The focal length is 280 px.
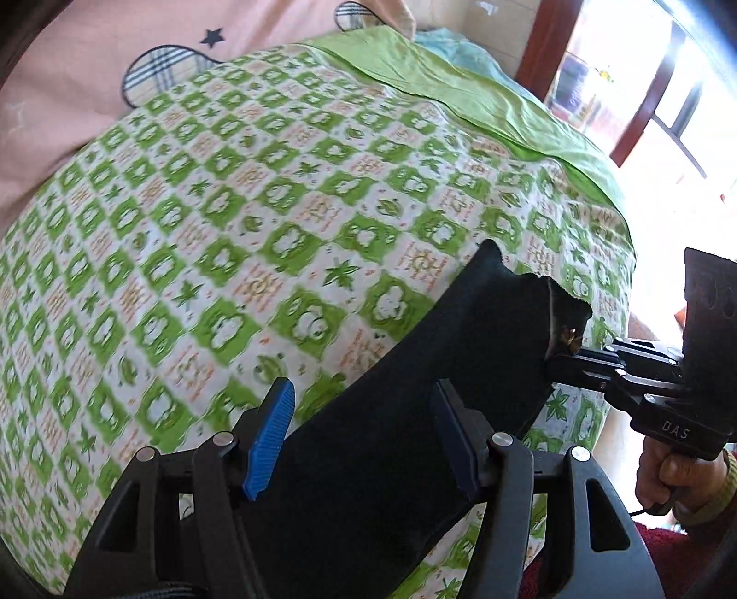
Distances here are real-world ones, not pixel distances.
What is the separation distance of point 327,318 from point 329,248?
57mm

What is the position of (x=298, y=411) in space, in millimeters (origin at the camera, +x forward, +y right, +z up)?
(169, -41, -65)

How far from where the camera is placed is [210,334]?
17.9 centimetres

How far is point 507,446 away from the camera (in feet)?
0.225

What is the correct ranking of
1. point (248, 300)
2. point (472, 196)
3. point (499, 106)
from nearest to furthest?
point (248, 300)
point (472, 196)
point (499, 106)

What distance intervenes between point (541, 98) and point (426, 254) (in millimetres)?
1952

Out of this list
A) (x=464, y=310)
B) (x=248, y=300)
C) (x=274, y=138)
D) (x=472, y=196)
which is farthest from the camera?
(x=274, y=138)

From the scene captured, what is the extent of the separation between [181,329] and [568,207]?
407mm

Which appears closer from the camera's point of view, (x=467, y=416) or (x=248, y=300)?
(x=467, y=416)

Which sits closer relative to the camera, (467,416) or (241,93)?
(467,416)

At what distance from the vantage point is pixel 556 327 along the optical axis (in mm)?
144

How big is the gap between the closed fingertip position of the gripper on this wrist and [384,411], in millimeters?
33

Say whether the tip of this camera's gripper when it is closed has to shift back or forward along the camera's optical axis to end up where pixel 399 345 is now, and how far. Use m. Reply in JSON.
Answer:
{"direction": "forward", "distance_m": 0.037}

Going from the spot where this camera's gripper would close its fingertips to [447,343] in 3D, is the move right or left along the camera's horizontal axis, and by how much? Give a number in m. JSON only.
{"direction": "right", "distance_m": 0.050}

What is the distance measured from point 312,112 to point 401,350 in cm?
30.9

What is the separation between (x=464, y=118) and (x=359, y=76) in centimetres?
18.8

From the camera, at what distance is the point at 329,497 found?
0.135 meters

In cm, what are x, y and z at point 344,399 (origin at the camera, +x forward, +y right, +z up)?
(15.6, -1.0, -5.2)

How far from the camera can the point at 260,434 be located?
0.080m

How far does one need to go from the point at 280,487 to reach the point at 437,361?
119mm

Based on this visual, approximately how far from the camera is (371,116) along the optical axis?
295 millimetres

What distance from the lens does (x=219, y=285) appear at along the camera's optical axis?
0.198m

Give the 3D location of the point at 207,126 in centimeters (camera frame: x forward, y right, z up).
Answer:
(26.2, -19.4, 22.7)

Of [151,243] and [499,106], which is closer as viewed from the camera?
[151,243]

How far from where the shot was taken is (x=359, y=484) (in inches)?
5.44

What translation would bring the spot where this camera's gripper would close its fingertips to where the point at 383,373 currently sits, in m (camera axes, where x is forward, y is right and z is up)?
(0.030, 0.012, -0.003)

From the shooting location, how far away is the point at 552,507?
5.3 cm
